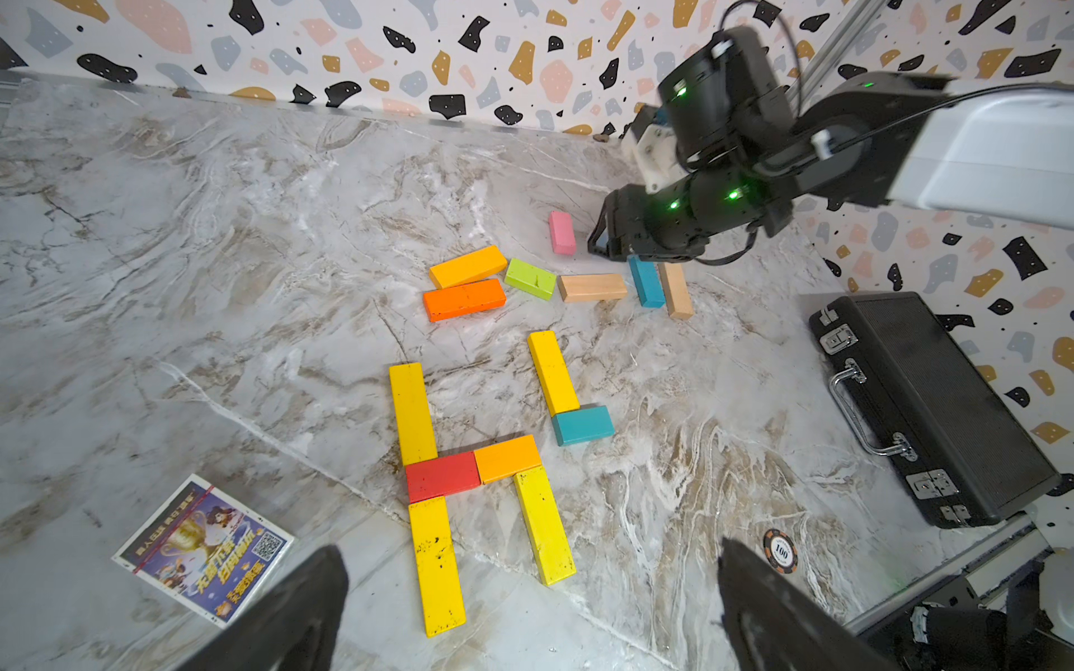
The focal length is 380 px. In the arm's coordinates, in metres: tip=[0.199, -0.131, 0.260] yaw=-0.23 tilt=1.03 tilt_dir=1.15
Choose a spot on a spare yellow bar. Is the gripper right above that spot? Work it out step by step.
Spare yellow bar: at (554, 372)
Spot straight below the gripper: (440, 579)
Offset right in the picture ≈ 0.099 m
Offset up in the picture ≈ 0.180 m
Picture right, in the arm's axes = (cos(yaw), sin(yaw)) = (cos(-0.23), sin(-0.23)) = (0.974, -0.228)
Picture up, in the arm's axes = (-sin(yaw), cos(yaw)) = (0.228, 0.974)
Move = offset right * picture right + offset up * picture up = 0.099 * (0.974, -0.228) + 0.180 * (0.228, 0.974) = (0.137, 0.153) m
Target = tip + move = (0.199, -0.131) + (0.137, 0.153) = (0.336, 0.022) m
Length of the move = sqrt(0.137^2 + 0.153^2) = 0.205 m
Lined up (within 0.02 m)? 0.205 >= 0.02, so no
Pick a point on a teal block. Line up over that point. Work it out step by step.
Teal block: at (582, 425)
Spot straight below the gripper: (440, 579)
Offset right in the picture ≈ 0.128 m
Offset up in the picture ≈ 0.128 m
Picture right, in the arm's axes = (cos(yaw), sin(yaw)) = (cos(-0.23), sin(-0.23)) = (0.974, -0.228)
Picture up, in the arm's axes = (-sin(yaw), cos(yaw)) = (0.228, 0.974)
Move = offset right * picture right + offset up * picture up = 0.128 * (0.974, -0.228) + 0.128 * (0.228, 0.974) = (0.154, 0.095) m
Target = tip + move = (0.199, -0.131) + (0.154, 0.095) = (0.353, -0.036) m
Length of the move = sqrt(0.154^2 + 0.095^2) = 0.181 m
Lined up before moving (within 0.02 m)? 0.181 >= 0.02, so no
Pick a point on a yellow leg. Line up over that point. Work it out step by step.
Yellow leg: at (545, 525)
Spot straight below the gripper: (440, 579)
Offset right in the picture ≈ 0.087 m
Offset up in the picture ≈ 0.038 m
Picture right, in the arm's axes = (cos(yaw), sin(yaw)) = (cos(-0.23), sin(-0.23)) = (0.974, -0.228)
Picture up, in the arm's axes = (-sin(yaw), cos(yaw)) = (0.228, 0.974)
Move = offset right * picture right + offset up * picture up = 0.087 * (0.974, -0.228) + 0.038 * (0.228, 0.974) = (0.093, 0.017) m
Target = tip + move = (0.199, -0.131) + (0.093, 0.017) = (0.292, -0.114) m
Length of the move = sqrt(0.093^2 + 0.017^2) = 0.095 m
Lined up before moving (within 0.02 m)? 0.095 >= 0.02, so no
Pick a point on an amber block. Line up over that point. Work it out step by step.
Amber block: at (507, 458)
Spot straight below the gripper: (440, 579)
Offset right in the picture ≈ 0.051 m
Offset up in the picture ≈ 0.091 m
Picture right, in the arm's axes = (cos(yaw), sin(yaw)) = (cos(-0.23), sin(-0.23)) = (0.974, -0.228)
Picture up, in the arm's axes = (-sin(yaw), cos(yaw)) = (0.228, 0.974)
Move = offset right * picture right + offset up * picture up = 0.051 * (0.974, -0.228) + 0.091 * (0.228, 0.974) = (0.070, 0.077) m
Target = tip + move = (0.199, -0.131) + (0.070, 0.077) = (0.269, -0.054) m
Length of the move = sqrt(0.070^2 + 0.077^2) = 0.104 m
Lined up before moving (within 0.02 m)? 0.104 >= 0.02, so no
